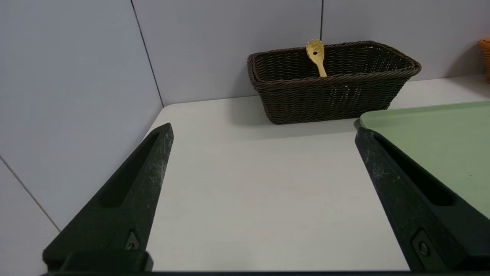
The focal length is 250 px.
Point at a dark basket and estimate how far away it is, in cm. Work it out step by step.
Pixel: (341, 89)
Endpoints: (255, 89), (417, 73)
Span in pixels = sqrt((417 - 255)^2 + (89 - 73)^2) = 163 px
True span: about 26.7 cm
Depth = focal length * true span / span in pixels = 250 * 26.7 / 163 = 41.0 cm
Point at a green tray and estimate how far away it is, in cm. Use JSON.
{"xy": [439, 133], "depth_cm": 40.6}
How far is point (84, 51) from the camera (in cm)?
36.0
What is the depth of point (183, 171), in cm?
40.3
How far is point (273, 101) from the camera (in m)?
0.447
